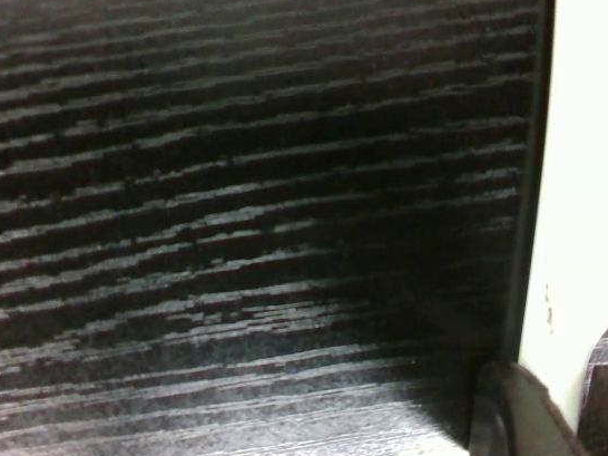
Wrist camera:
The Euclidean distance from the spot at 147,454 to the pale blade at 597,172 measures 9.6 centimetres.
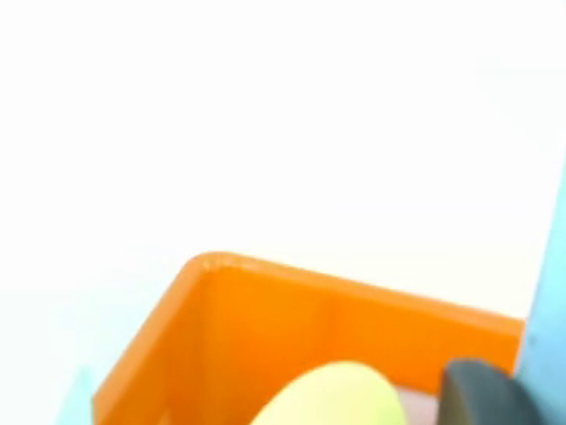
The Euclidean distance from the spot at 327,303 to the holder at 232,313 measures 2.5 centimetres.
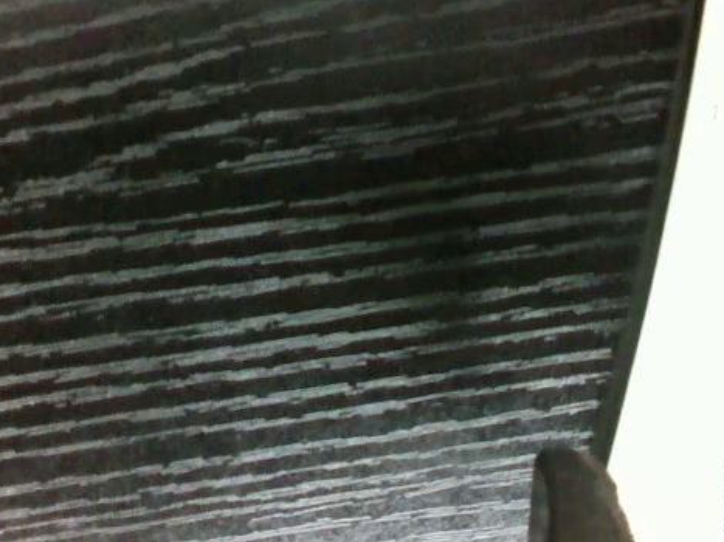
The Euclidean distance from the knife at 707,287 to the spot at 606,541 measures 7.0 centimetres.
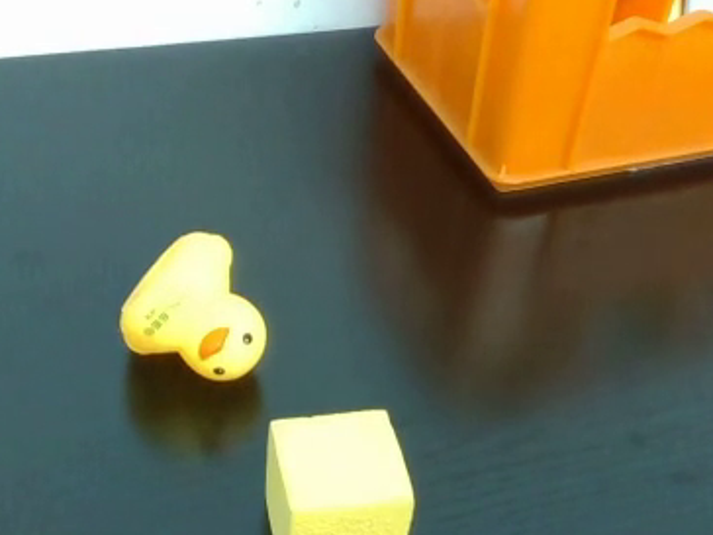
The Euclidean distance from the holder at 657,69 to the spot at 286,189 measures 16.2 centimetres.
